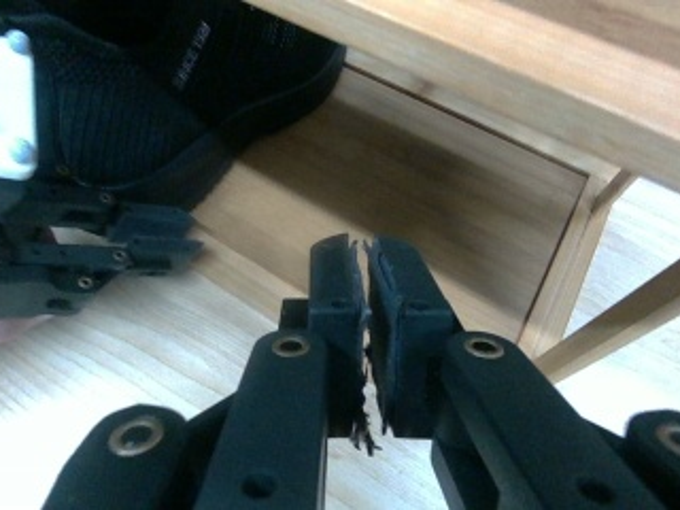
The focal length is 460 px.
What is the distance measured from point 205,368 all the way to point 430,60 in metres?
0.20

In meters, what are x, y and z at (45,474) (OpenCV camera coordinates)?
(-0.136, 0.102, 0.204)

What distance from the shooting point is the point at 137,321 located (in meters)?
0.25

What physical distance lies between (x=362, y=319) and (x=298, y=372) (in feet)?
0.06

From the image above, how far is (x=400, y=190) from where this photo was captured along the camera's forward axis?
30.7cm

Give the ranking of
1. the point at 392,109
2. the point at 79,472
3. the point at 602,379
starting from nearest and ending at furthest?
the point at 79,472
the point at 602,379
the point at 392,109

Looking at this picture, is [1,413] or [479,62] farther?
[1,413]

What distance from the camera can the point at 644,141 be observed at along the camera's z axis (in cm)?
8.1

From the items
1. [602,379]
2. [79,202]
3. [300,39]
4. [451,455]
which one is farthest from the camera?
[300,39]

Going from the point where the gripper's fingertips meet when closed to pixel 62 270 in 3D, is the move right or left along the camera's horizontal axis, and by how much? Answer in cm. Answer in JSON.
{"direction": "left", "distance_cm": 11.9}

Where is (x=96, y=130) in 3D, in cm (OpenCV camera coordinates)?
(-11.7, -6.0, 21.5)

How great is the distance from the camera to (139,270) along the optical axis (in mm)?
221

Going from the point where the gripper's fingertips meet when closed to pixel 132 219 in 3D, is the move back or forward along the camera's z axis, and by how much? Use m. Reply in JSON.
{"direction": "forward", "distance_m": 0.116}

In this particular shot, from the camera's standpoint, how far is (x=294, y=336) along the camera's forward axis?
0.07 meters

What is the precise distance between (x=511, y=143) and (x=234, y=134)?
0.20m

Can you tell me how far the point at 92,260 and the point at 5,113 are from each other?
8.0cm

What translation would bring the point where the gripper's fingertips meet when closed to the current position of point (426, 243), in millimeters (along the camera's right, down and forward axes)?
(50, -14, 175)

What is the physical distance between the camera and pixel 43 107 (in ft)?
0.66

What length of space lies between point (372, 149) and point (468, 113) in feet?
0.27

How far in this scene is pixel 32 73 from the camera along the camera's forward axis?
14.8cm

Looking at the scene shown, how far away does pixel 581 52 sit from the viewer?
0.09 m

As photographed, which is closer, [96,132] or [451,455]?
[451,455]

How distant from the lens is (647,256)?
307mm

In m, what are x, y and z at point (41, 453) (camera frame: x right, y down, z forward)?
(-0.141, 0.094, 0.208)

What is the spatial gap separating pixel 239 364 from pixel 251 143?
153 mm

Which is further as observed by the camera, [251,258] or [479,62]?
[251,258]

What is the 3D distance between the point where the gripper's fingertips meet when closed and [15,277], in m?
0.13
